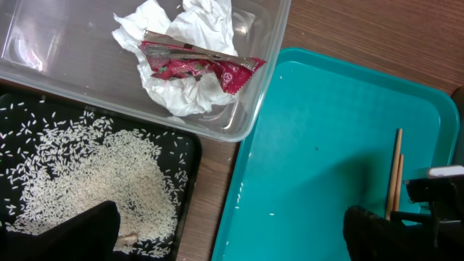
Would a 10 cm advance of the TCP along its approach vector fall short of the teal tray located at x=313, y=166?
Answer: yes
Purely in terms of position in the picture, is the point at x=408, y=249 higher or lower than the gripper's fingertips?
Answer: lower
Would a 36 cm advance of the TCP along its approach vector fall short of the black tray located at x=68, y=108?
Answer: no
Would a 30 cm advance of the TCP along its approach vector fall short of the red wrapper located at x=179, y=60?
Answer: no
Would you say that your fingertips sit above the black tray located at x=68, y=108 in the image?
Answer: no
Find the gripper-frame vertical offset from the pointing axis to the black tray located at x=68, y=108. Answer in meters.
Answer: down by 0.032 m
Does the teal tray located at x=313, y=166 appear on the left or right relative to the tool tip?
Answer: right
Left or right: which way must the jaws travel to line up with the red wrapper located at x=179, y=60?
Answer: left
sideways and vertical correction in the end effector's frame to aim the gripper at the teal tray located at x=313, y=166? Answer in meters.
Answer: right by 0.114 m and down by 0.117 m
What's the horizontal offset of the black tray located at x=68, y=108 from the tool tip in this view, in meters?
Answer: left by 0.207 m
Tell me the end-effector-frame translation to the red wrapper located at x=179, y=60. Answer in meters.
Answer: left by 0.057 m, up by 0.029 m and forward by 0.188 m
